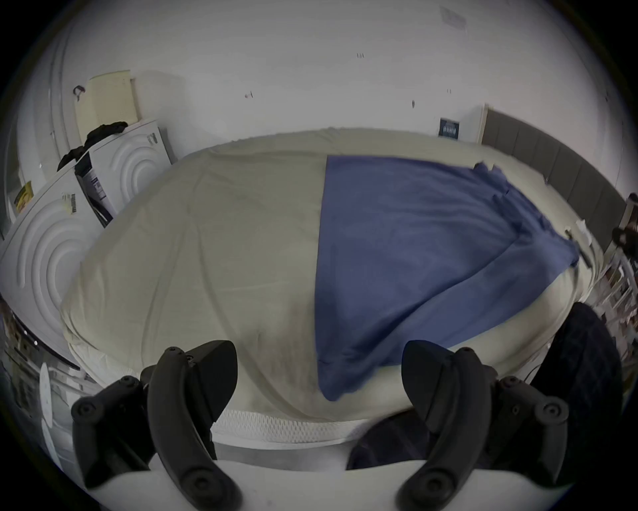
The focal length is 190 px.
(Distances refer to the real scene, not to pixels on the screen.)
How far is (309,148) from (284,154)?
0.278 feet

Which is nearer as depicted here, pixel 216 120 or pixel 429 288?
pixel 429 288

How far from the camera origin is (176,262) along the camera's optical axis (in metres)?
0.24

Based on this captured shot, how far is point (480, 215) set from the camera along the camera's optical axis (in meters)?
0.27

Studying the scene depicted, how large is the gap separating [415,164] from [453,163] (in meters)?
0.23

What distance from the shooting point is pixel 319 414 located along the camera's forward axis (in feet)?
0.40

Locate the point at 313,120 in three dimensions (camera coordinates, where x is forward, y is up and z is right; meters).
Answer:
(0.923, 0.791, -0.033)

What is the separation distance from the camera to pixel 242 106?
0.82 metres

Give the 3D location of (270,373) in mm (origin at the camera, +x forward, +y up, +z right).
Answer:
(143, -103, -43)

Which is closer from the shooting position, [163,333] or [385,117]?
[163,333]

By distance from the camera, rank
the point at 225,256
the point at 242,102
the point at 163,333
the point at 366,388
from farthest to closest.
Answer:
the point at 242,102
the point at 225,256
the point at 163,333
the point at 366,388

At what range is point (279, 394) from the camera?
13.0cm

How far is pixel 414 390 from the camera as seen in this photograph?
70 mm

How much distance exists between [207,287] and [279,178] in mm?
284

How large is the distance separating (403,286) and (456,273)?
8.1 cm

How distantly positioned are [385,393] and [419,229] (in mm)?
223

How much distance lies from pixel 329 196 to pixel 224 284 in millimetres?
222

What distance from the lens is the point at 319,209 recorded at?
30.0 centimetres

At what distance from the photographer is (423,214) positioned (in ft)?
0.92

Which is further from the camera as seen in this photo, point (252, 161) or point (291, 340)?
point (252, 161)

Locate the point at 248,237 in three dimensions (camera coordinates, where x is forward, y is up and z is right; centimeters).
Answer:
(26.7, 2.8, -10.5)

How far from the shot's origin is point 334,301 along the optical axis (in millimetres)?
188

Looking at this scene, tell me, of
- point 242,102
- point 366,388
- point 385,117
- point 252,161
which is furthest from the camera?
point 385,117
